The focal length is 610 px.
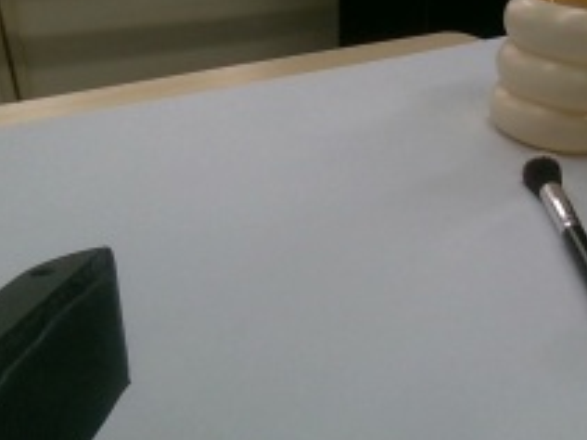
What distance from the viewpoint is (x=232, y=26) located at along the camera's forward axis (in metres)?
1.728

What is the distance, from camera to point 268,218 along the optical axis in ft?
1.090

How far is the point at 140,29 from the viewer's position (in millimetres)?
1587

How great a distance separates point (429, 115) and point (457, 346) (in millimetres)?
263

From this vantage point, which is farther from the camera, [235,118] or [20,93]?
[20,93]

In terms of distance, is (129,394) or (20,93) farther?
(20,93)

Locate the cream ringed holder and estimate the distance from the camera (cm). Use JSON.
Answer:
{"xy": [574, 68], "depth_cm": 38.4}

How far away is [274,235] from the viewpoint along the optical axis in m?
0.318

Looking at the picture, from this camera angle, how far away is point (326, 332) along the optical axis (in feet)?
0.836

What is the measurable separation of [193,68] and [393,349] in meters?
1.573

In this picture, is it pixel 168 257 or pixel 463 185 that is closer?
pixel 168 257

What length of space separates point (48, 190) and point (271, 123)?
6.34 inches

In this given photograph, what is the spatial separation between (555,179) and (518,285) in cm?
10.4

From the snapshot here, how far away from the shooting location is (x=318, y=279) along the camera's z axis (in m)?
0.286

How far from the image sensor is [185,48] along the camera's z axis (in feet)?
5.498

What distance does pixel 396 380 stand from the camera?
232mm

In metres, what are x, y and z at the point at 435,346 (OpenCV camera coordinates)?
(0.060, 0.053, 0.249)

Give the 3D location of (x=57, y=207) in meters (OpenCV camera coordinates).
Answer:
(-0.126, -0.007, 0.338)
